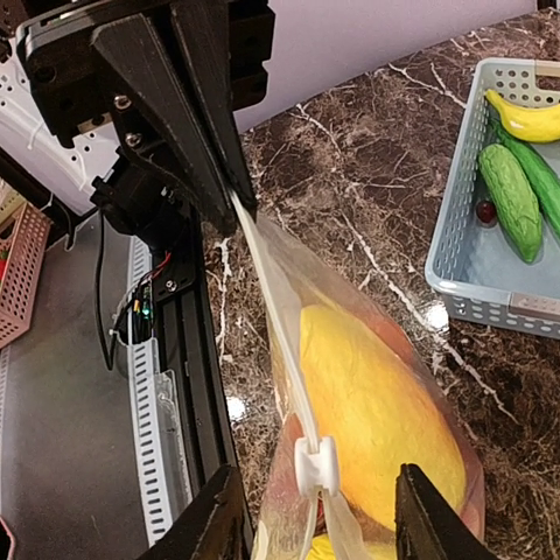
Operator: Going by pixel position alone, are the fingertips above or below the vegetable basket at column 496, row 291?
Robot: below
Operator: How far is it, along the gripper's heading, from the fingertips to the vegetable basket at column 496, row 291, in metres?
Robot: approx. 0.162 metres
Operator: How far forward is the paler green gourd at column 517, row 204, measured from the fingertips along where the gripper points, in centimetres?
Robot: approx. 26.0 centimetres
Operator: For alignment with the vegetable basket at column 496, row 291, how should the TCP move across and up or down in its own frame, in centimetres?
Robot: right: 11.9 centimetres and down: 2.7 centimetres
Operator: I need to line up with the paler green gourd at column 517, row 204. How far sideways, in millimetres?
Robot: right: 177 millimetres
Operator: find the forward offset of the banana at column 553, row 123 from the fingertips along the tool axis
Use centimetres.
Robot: approx. 30.6 centimetres
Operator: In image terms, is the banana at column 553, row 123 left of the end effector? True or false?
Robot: false
